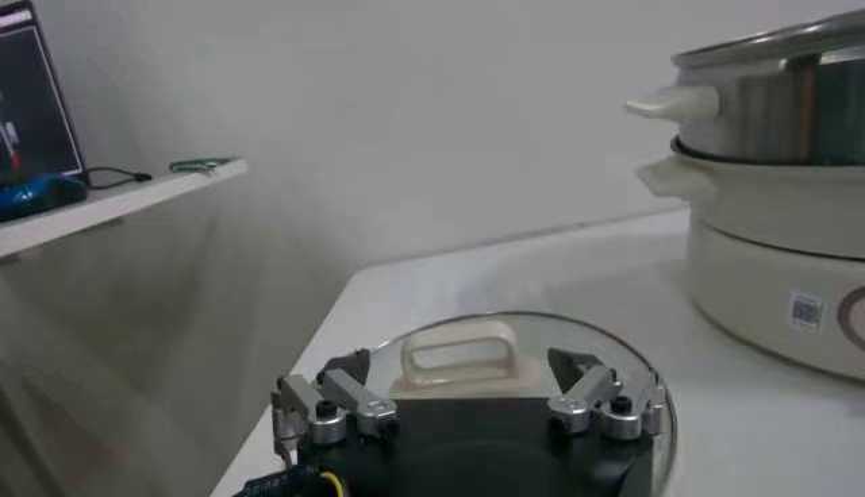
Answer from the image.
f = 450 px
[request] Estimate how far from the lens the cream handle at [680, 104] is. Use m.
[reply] 0.314
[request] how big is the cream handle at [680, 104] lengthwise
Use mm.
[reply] 67
